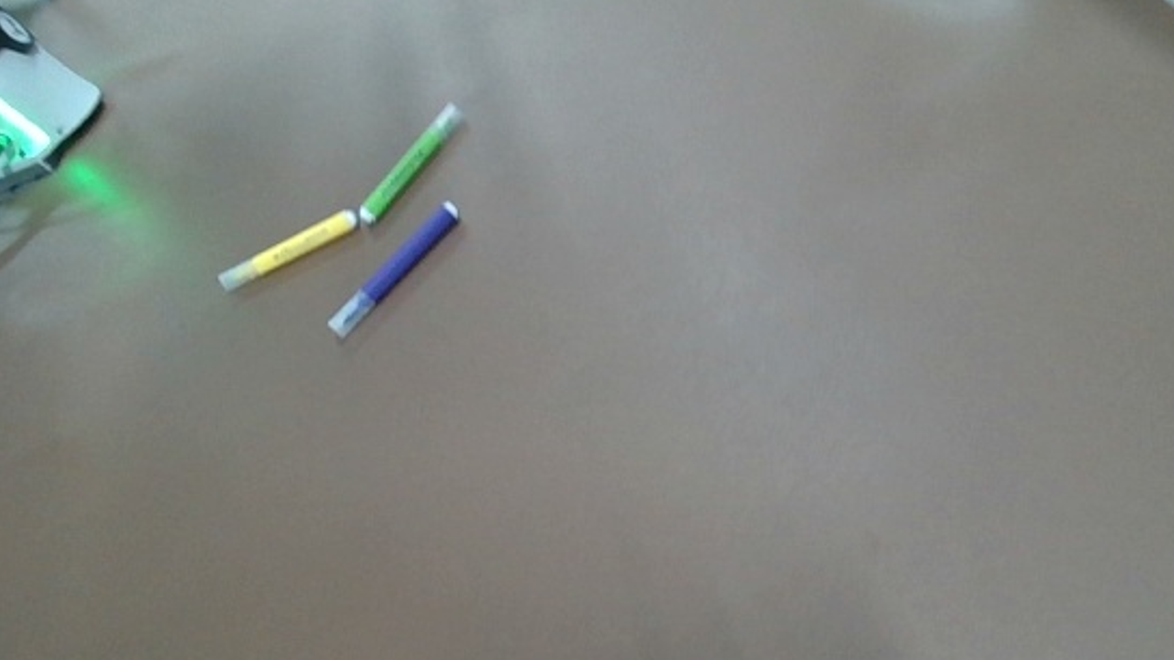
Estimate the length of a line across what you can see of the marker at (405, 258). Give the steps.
Real size ≈ 13.3 cm
Endpoints: (333, 331), (457, 207)
Apparent size = sqrt((457 - 333)^2 + (331 - 207)^2) = 175 px
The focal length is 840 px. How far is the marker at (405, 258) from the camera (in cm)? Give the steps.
Depth = focal length * real size / apparent size = 840 * 13.3 / 175 = 63.8 cm
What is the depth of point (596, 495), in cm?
46.2
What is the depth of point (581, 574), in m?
0.436
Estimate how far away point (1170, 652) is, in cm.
32.4
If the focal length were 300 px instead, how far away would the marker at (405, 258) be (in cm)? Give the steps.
Depth = focal length * real size / apparent size = 300 * 13.3 / 175 = 22.8 cm
